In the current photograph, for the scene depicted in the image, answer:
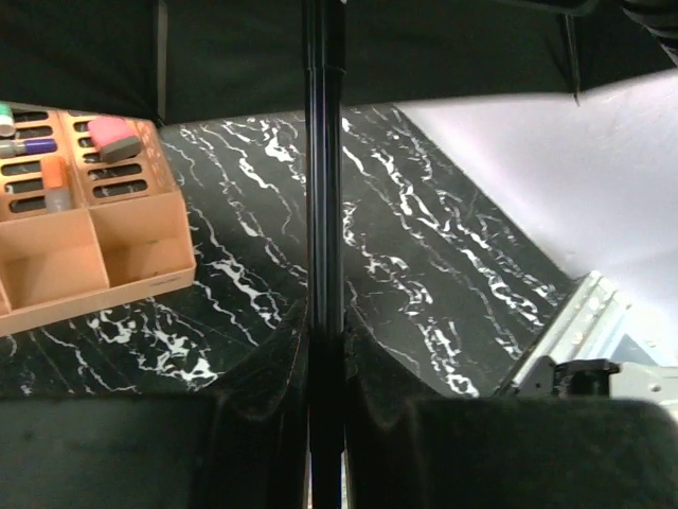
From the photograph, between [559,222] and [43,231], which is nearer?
[43,231]

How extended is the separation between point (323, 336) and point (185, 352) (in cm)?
39.4

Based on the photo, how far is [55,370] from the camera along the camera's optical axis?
1.357 ft

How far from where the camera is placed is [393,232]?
2.025ft

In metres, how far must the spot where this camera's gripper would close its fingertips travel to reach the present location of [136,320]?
0.371

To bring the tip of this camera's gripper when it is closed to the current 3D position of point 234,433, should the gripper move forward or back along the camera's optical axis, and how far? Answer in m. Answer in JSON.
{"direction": "back", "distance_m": 0.110}

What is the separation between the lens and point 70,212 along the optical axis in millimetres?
397

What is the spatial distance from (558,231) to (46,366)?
2.227ft

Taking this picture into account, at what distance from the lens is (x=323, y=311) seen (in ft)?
0.344

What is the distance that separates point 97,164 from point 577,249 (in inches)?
26.20

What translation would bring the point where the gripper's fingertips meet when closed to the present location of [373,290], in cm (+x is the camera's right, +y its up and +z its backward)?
(4.6, -2.5, -41.7)

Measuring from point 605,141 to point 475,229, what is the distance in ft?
0.647

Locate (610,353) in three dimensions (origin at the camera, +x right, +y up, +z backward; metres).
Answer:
(0.384, -0.140, -0.644)

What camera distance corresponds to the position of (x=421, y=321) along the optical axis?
0.567 meters

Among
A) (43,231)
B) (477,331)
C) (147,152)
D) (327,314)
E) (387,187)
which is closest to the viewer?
(327,314)

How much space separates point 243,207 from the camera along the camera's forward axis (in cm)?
56.1

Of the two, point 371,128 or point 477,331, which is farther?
point 371,128

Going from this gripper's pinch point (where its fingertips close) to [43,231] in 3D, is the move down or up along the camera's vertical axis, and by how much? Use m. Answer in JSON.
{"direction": "up", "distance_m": 0.040}

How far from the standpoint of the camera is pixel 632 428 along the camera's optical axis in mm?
33

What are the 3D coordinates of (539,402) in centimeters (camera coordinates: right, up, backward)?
(1.5, -1.1, -3.3)

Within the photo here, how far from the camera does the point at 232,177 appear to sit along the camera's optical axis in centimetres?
57.5

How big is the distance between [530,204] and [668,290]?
22.0cm

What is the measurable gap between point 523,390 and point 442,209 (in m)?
0.267

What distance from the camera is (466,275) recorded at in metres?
0.626

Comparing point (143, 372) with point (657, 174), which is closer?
point (143, 372)

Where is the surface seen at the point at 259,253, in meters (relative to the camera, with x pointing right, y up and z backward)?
(-0.094, 0.001, -0.538)

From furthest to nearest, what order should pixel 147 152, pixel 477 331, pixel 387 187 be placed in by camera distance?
pixel 387 187 > pixel 477 331 > pixel 147 152
